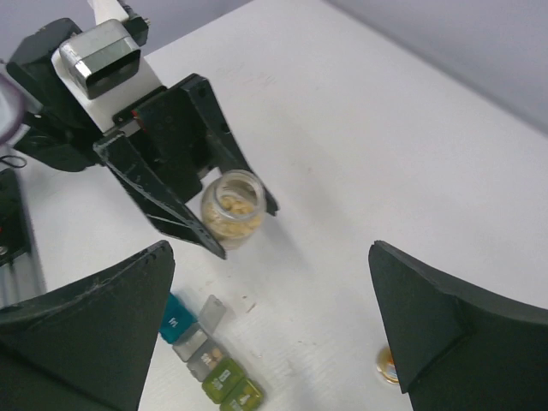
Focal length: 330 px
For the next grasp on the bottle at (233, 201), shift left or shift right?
Left.

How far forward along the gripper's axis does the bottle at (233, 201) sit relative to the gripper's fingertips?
Approx. 8.0 cm.

